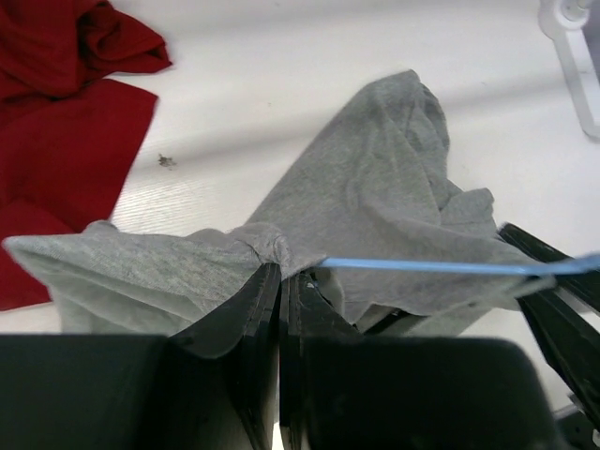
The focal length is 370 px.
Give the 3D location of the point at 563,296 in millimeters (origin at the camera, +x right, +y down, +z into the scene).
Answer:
(123, 30, 166)

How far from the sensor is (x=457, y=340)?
0.03 metres

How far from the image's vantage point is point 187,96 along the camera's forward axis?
1.403ft

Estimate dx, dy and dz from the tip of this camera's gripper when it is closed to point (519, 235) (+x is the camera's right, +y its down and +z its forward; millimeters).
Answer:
(119, -14, 35)

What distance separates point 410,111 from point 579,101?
0.28 meters

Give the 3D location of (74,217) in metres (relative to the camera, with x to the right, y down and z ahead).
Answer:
(-0.233, -0.014, 0.381)

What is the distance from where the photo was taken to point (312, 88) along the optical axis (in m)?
0.46

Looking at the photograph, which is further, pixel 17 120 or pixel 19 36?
pixel 17 120

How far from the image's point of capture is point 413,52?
487mm

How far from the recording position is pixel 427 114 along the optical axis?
46.6 cm

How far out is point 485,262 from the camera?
0.589 ft

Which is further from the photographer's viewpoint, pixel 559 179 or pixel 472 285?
pixel 559 179

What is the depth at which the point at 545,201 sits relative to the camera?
1.669 ft

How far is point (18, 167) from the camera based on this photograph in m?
0.36

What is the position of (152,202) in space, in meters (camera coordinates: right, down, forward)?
(-0.163, -0.031, 0.413)

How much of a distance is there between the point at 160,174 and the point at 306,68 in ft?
0.72

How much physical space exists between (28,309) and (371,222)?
0.39m

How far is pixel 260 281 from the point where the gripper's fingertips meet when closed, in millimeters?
32

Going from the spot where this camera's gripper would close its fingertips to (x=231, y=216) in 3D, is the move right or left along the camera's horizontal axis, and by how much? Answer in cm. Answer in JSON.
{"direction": "left", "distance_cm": 7.1}

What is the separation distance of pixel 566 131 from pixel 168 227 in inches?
22.22

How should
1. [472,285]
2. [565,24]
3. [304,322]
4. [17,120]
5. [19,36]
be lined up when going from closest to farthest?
1. [304,322]
2. [472,285]
3. [19,36]
4. [17,120]
5. [565,24]

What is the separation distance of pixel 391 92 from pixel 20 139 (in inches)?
16.33

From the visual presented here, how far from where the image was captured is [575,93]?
52.3cm

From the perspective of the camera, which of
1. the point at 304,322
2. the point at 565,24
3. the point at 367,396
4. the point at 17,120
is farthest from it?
the point at 565,24

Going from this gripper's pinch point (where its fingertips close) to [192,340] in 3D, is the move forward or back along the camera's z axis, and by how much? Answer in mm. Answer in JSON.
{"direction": "back", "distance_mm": 78}

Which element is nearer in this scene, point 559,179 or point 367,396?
point 367,396
